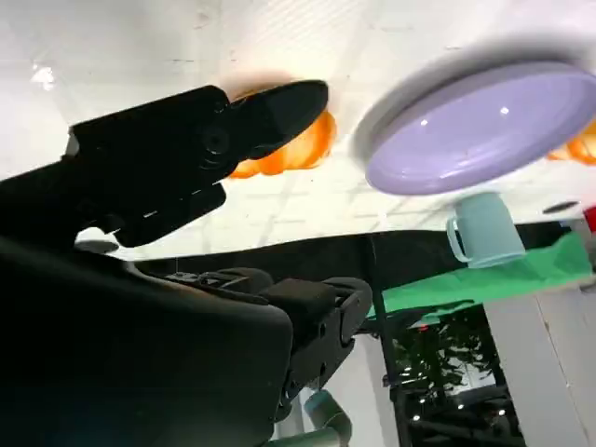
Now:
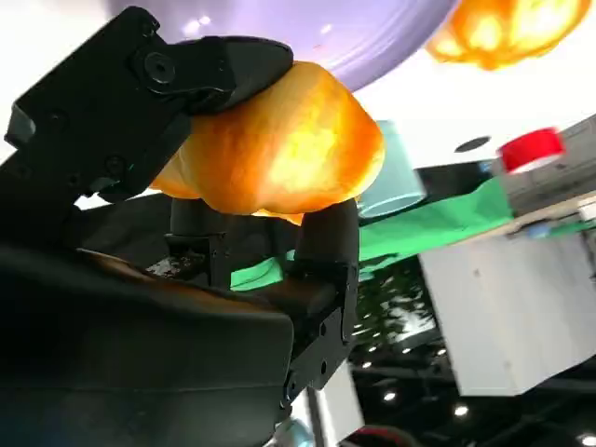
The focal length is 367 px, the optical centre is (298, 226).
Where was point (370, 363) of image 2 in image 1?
[419, 416]
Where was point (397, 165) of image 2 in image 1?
[503, 229]
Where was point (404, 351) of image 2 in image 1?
[460, 407]
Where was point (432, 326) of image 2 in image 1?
[492, 381]
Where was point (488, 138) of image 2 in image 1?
[576, 203]
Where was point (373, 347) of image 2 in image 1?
[427, 398]
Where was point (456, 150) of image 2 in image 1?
[544, 212]
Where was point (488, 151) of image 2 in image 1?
[573, 213]
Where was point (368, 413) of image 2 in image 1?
out of view
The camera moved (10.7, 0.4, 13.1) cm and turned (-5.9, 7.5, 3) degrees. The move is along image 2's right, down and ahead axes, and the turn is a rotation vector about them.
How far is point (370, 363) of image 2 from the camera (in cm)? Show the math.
In image 1: (419, 416)
Lens distortion: small
Without the rotation = (419, 416) rotated by (5.9, -7.5, -3) degrees = (372, 360)
Parallax in y = 360 − 363 = -3 px, too small to triangulate
Estimated depth ≈ 444.4 cm
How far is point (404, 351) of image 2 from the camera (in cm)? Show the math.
In image 1: (460, 407)
Lens distortion: small
Without the rotation = (460, 407) rotated by (5.9, -7.5, -3) degrees = (407, 348)
Parallax in x = 407 − 404 = 3 px, too small to triangulate
Estimated depth ≈ 452.2 cm
